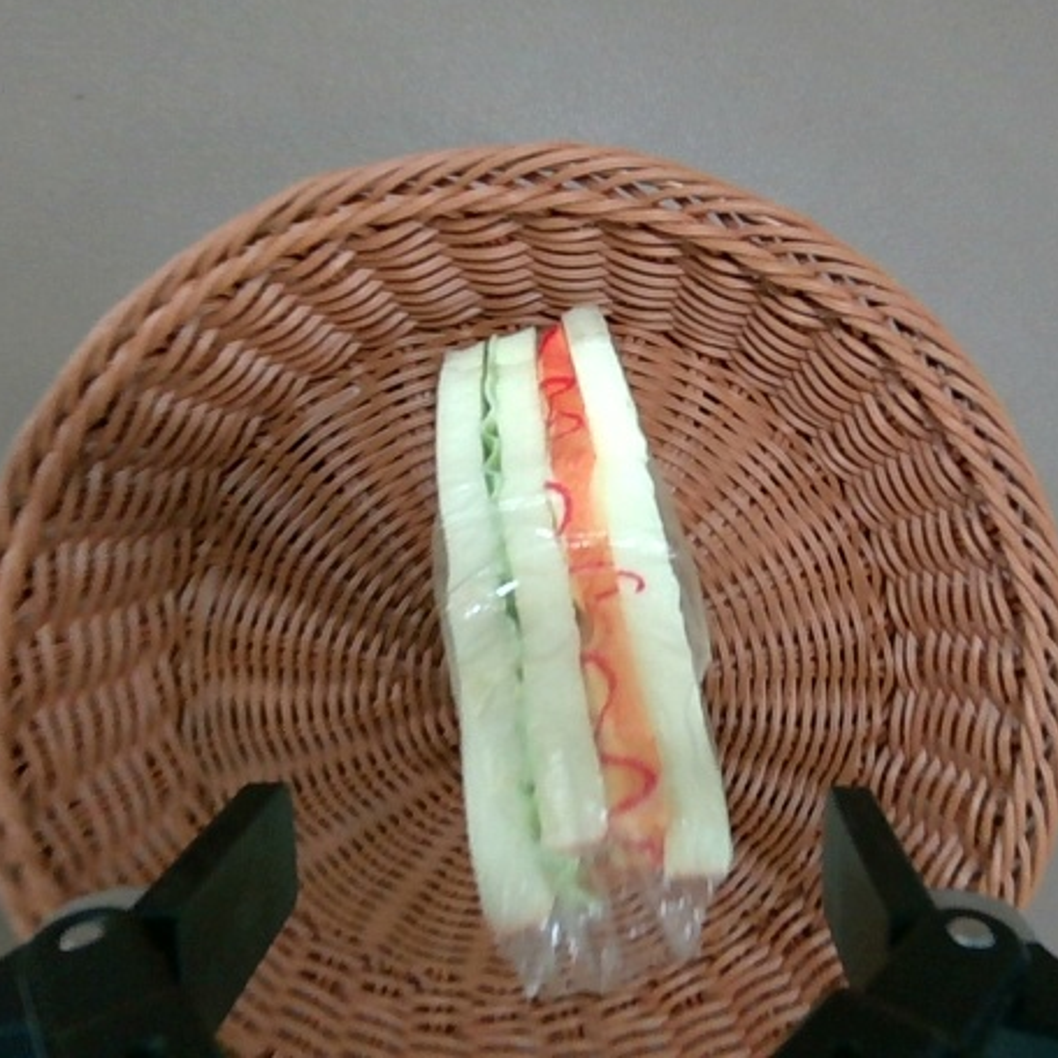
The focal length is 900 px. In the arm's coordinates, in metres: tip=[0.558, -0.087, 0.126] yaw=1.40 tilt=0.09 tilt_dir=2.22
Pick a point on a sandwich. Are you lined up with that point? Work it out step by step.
Sandwich: at (569, 653)
Going straight down, the gripper lands at: (566, 801)
Offset right in the image: about 0.001 m
Offset up in the image: about 0.023 m
Image right, in the arm's axes = (cos(yaw), sin(yaw)) = (cos(1.40), sin(1.40)) = (0.170, 0.985)
Image up, in the arm's axes = (-sin(yaw), cos(yaw)) = (-0.985, 0.170)
Move = offset right * image right + offset up * image up = 0.001 * (0.170, 0.985) + 0.023 * (-0.985, 0.170) = (-0.022, 0.005) m
Target = tip + move = (0.558, -0.087) + (-0.022, 0.005) = (0.536, -0.082) m
Distance to move = sqrt((-0.022)^2 + 0.005^2) = 0.023 m
Lined up (within 0.02 m)? 0.023 >= 0.02, so no
